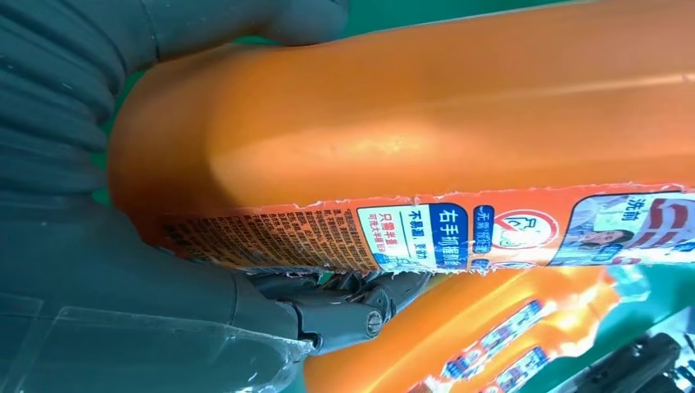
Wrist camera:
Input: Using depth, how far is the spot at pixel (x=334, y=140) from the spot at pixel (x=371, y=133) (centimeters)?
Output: About 0.9cm.
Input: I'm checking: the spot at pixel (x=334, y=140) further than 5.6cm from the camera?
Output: Yep.
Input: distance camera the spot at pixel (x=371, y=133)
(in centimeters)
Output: Its depth is about 8.2cm.
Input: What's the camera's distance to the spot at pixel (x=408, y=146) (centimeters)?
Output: The camera is 8.1cm from the spot at pixel (x=408, y=146).
